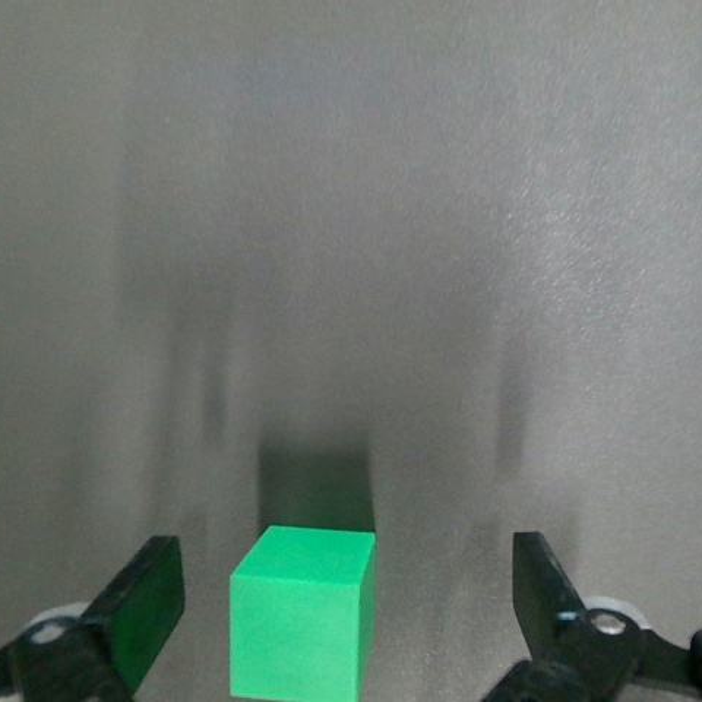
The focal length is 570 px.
The left/right gap between the gripper fingers and the green cube at (302, 610) measures 11 mm left.
In the wrist camera image, the vertical offset of the green cube at (302, 610) from the gripper's pointing line is 3 mm down.
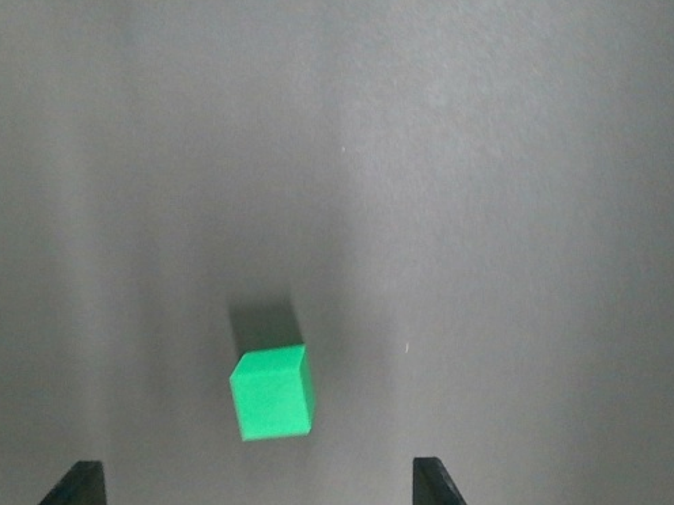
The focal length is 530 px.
In the wrist camera image, the vertical offset of the green cube at (272, 391) from the gripper's pointing line is 6 mm up.
